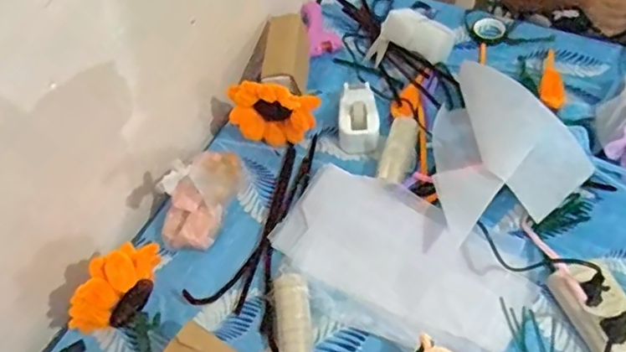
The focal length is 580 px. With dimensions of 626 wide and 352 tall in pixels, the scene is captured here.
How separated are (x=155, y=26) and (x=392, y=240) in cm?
37.3

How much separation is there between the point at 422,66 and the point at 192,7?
1.158 feet

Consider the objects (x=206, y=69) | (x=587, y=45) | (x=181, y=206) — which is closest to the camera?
(x=181, y=206)

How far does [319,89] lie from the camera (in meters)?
0.865

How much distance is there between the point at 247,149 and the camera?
81.4 centimetres

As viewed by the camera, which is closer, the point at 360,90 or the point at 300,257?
the point at 300,257

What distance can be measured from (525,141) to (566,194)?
0.079m

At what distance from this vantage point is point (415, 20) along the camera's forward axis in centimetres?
88.4

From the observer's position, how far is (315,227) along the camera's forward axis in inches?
27.65

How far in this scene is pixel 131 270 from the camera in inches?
23.63

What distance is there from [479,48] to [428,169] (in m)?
0.265

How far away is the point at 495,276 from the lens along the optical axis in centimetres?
66.5

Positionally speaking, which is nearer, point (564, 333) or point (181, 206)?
point (564, 333)

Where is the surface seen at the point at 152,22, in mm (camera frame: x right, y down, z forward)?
(-182, -175, 658)

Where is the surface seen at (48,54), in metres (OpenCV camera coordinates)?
(-0.248, -0.113, 0.541)

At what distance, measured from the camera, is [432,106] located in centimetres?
81.2

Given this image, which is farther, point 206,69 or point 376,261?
point 206,69

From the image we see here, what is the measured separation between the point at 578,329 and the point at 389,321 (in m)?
0.201

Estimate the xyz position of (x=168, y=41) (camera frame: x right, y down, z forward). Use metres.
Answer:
(-0.173, -0.161, 0.695)

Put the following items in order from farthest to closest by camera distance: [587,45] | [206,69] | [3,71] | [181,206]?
1. [587,45]
2. [206,69]
3. [181,206]
4. [3,71]

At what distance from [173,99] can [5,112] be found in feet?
0.798

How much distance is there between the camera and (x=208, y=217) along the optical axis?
2.282 ft

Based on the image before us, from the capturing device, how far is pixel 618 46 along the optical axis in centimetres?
88.2
